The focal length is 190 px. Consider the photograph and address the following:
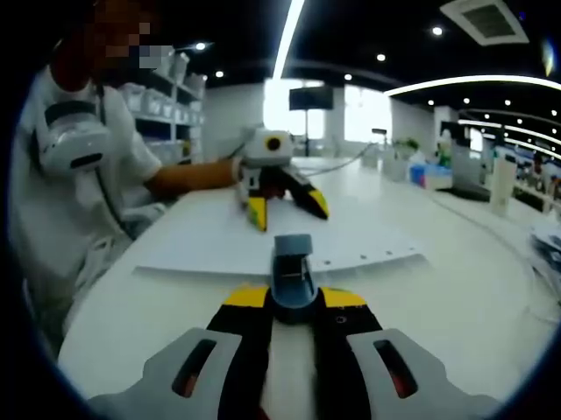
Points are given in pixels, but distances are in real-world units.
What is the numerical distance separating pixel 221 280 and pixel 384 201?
305 millimetres

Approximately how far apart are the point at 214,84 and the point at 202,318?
5254 mm

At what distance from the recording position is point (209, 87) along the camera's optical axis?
3.826m

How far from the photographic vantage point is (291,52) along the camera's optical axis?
295.3 cm

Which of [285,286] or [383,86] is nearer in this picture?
[285,286]

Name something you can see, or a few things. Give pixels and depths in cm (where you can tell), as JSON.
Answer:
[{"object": "paper", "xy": [219, 236], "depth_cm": 20.5}, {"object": "blue punch", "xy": [292, 267], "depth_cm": 11.5}, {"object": "white table", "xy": [456, 289]}]

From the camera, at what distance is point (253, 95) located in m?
4.013

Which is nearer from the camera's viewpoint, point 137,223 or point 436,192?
point 436,192

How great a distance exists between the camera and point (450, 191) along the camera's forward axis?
1.272ft

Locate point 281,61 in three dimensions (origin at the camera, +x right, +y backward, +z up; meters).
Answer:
(-0.177, -2.945, 2.858)

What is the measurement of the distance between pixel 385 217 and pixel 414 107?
6033 millimetres

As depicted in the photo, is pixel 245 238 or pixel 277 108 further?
pixel 277 108

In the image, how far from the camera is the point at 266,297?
0.308 feet

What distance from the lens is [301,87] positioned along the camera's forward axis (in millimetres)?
2093

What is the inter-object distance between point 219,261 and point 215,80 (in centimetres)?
522.1

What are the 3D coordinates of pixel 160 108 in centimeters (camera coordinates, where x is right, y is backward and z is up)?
(-143.8, -148.9, 106.2)

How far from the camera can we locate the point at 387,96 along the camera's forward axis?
4.125 metres

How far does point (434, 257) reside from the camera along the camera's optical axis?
147mm
